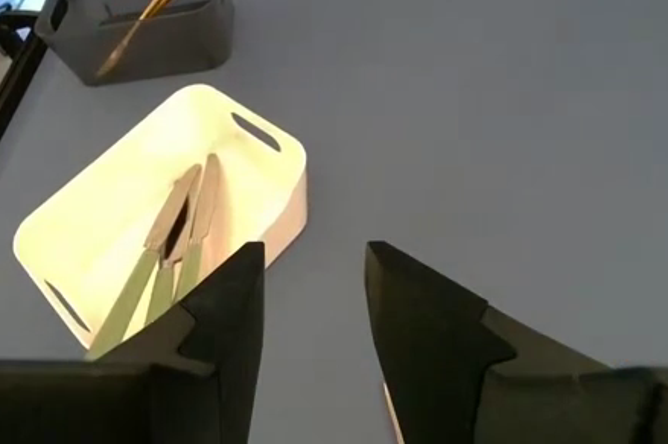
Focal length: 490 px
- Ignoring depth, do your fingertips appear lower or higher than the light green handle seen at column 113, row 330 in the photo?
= Higher.
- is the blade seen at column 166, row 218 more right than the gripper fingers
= No.
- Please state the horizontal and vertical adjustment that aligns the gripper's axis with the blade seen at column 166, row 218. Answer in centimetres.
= left 9 and down 11
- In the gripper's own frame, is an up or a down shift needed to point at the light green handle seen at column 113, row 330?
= down
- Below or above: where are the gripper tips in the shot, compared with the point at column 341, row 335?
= Above.
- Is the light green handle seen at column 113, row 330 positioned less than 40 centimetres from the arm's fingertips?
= Yes.
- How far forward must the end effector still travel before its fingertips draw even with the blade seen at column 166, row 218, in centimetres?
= 26
